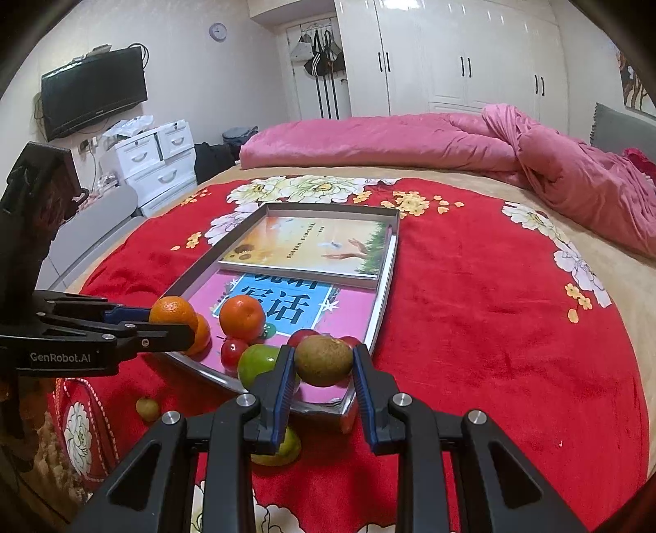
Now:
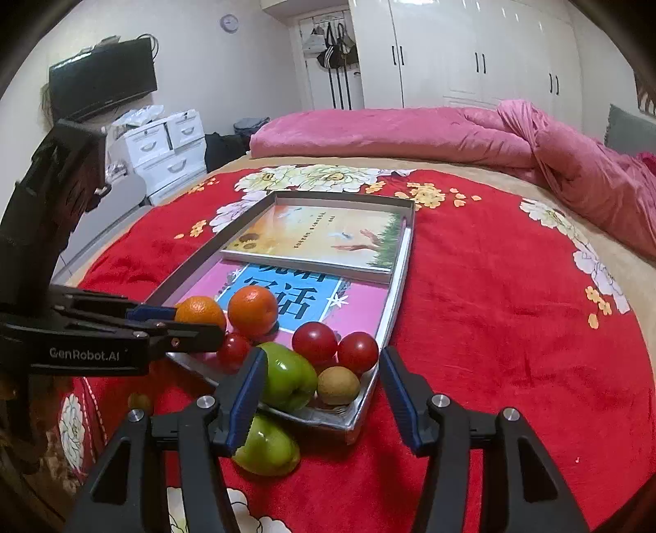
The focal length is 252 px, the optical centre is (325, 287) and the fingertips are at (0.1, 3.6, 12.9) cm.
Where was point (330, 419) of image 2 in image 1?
[326, 411]
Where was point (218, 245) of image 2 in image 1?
[215, 257]
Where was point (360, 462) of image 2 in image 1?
[356, 448]
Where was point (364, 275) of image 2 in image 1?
[352, 281]
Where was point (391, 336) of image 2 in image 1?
[378, 336]
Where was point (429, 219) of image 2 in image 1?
[413, 227]
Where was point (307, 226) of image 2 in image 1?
[298, 236]
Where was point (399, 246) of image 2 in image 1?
[385, 253]
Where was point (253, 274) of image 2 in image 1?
[249, 283]
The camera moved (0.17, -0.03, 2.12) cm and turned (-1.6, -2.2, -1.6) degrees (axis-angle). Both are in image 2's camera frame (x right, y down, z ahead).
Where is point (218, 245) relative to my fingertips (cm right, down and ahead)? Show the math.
In image 1: (215, 257)
Lens distortion: small
Corrected for the turn = (215, 257) rotated by (1.6, 2.2, 1.6) degrees = (227, 247)
Shift in x = 227 - 218 = 9 px, too small to triangulate
Depth: about 29.9 cm
Right of the camera: about -13.6 cm
Down from the camera: about -5.3 cm
Offset = (right, down, depth) - fingertips = (-13.6, -5.3, 29.9) - (0.1, 3.6, 12.9) = (-13.7, -8.9, 17.0) cm
Would the fingertips close on that exact spot? no
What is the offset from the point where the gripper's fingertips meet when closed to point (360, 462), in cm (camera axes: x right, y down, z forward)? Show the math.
In image 1: (356, 448)
Lens distortion: too large to triangulate
Depth: about 12.3 cm
Right of the camera: about 2.1 cm
Down from the camera: about 10.5 cm
Offset = (right, down, depth) - fingertips = (2.1, 10.5, 12.3) - (0.1, 3.6, 12.9) = (2.0, 6.9, -0.6) cm
Would the fingertips close on that exact spot? no
